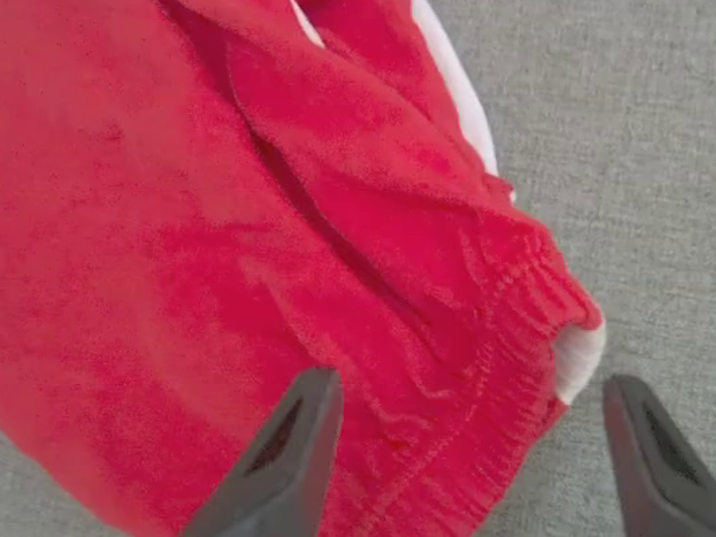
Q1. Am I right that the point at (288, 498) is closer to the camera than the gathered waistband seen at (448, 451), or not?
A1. Yes.

